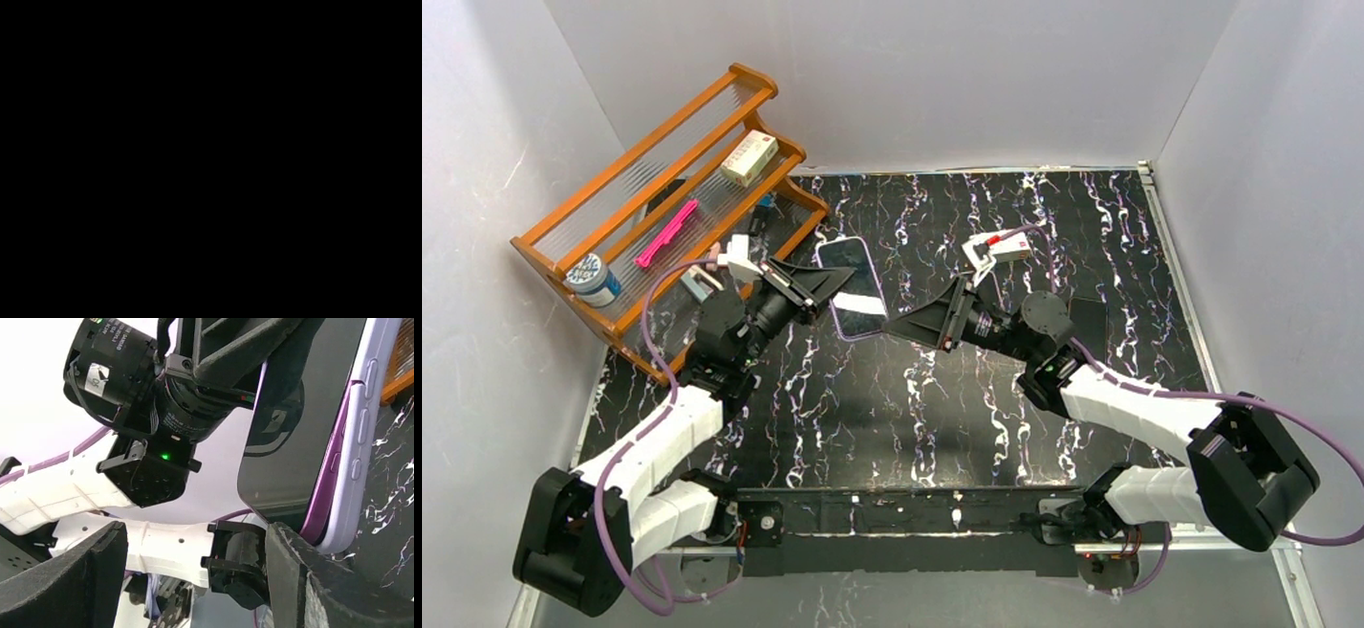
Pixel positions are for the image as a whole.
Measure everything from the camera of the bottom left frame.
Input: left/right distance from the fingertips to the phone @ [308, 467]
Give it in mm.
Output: right by 40 mm
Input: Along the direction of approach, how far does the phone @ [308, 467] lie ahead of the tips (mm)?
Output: 13 mm
